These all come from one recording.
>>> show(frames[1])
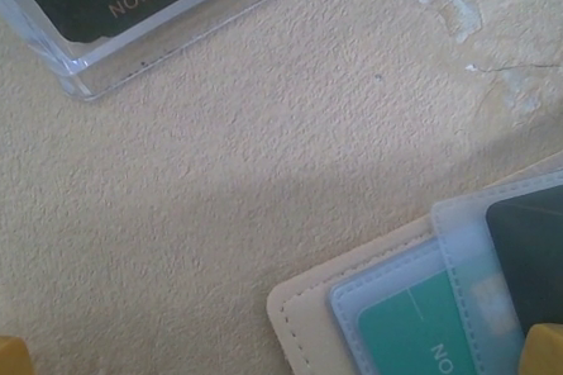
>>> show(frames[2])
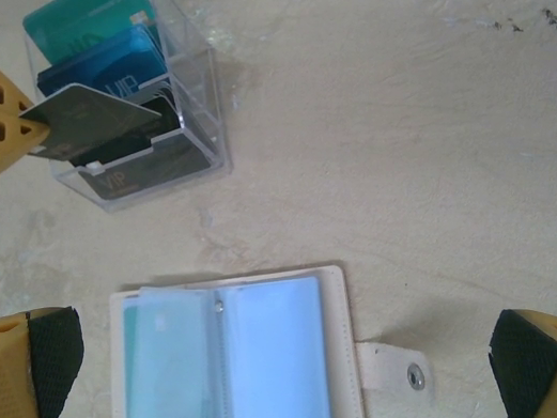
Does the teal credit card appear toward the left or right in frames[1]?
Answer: right
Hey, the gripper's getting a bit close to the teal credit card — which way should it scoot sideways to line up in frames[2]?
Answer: left
